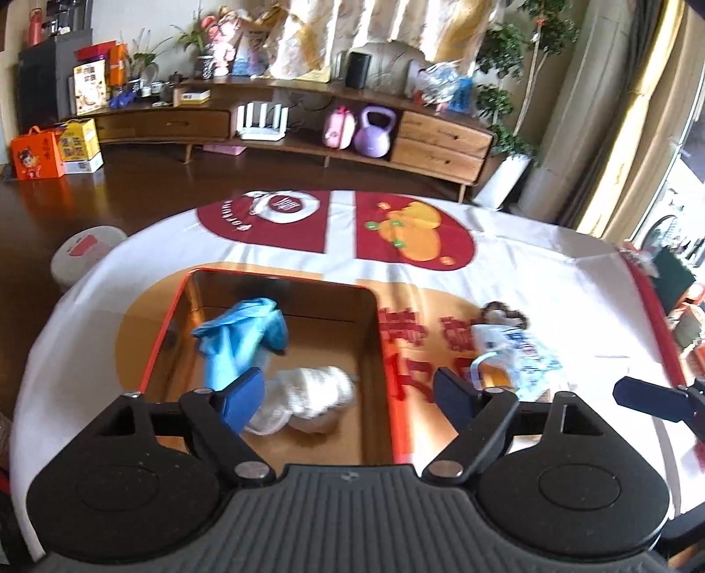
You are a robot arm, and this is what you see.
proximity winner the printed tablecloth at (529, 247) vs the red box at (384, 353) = the red box
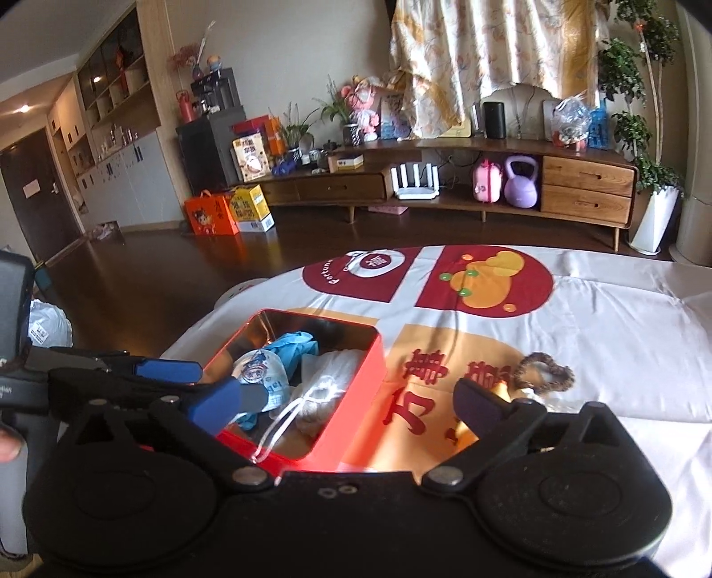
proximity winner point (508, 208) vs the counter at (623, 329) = the counter at (623, 329)
